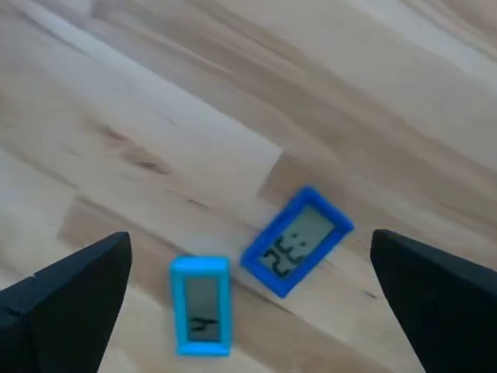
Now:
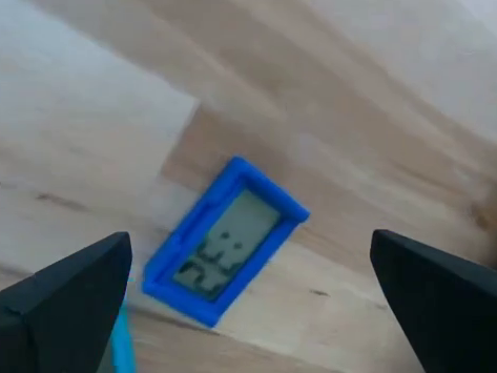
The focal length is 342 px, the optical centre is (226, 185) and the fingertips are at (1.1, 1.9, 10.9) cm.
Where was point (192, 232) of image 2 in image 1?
[273, 231]
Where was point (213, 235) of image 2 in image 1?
[286, 235]
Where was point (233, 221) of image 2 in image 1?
[300, 226]
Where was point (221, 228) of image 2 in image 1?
[291, 230]
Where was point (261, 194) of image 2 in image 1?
[320, 211]
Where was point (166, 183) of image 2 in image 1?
[260, 199]
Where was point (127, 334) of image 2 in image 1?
[229, 295]
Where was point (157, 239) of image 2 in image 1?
[252, 234]
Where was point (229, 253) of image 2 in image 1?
[297, 248]
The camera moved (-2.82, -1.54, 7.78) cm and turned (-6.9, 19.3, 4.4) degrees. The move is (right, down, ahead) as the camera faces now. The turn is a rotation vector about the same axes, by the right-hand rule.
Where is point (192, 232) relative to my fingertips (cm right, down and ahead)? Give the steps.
In image 1: (273, 231)
Lens distortion: small
With the camera's turn undone = (273, 231) rotated by (6.9, -19.3, -4.4) degrees = (158, 190)
Disparity in y = 190 - 232 = -42 px
Pixels from centre = 190 - 185 = 5 px
Depth = (focal length * move down - pixels from centre * move ahead) / disparity = (342 * (-1.54) - 5 * 7.78) / (-42) = (-526.68 - 38.9) / (-42) = -565.58 / (-42) = 13.5 cm
Right of the camera = (x - centre x) * depth / focal length = (192 - 226) * 13.5 / 342 = -1.3 cm
Down from the camera = (y - centre y) * depth / focal length = (232 - 185) * 13.5 / 342 = 1.9 cm
From the fingertips = (right, down, depth) - fingertips = (-1.3, 1.9, 13.5) - (1.1, 1.9, 10.9) = (-2.4, 0.0, 2.6) cm
Is that point where the fingertips would close? no
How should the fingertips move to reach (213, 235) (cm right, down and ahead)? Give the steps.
In image 1: (286, 235)
Lens distortion: small
With the camera's turn undone = (286, 235) rotated by (6.9, -19.3, -4.4) degrees = (172, 193)
Disparity in y = 193 - 235 = -42 px
Pixels from centre = 193 - 185 = 8 px
Depth = (focal length * move down - pixels from centre * move ahead) / disparity = (342 * (-1.54) - 8 * 7.78) / (-42) = (-526.68 - 62.24) / (-42) = -588.92 / (-42) = 14.0 cm
Right of the camera = (x - centre x) * depth / focal length = (213 - 226) * 14.0 / 342 = -0.5 cm
Down from the camera = (y - centre y) * depth / focal length = (235 - 185) * 14.0 / 342 = 2.0 cm
From the fingertips = (right, down, depth) - fingertips = (-0.5, 2.0, 14.0) - (1.1, 1.9, 10.9) = (-1.6, 0.1, 3.1) cm
Is that point where the fingertips would close? no
